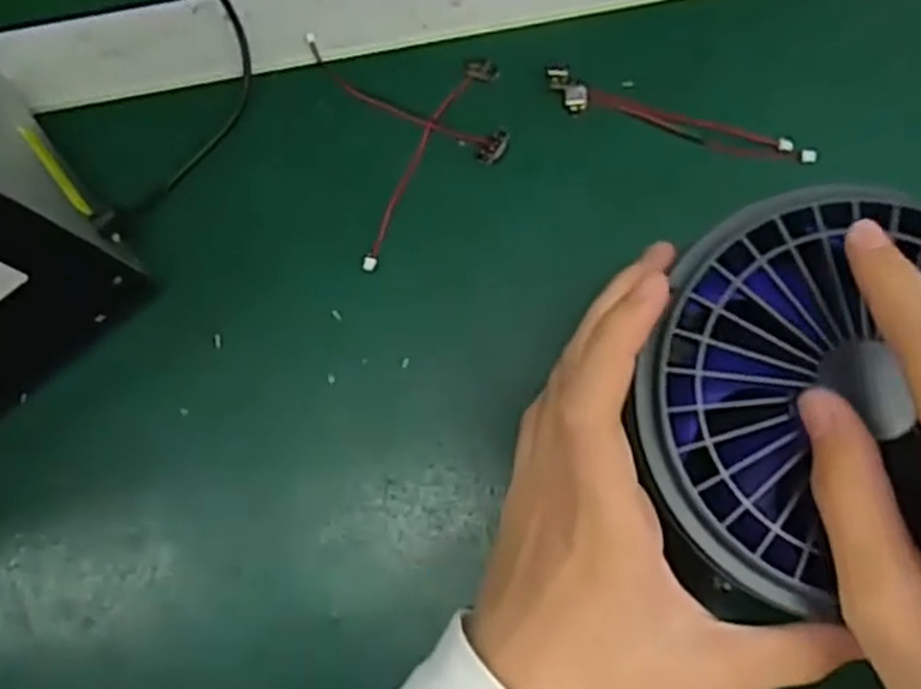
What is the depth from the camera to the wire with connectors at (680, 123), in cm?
36.3
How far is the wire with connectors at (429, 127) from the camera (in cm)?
36.4
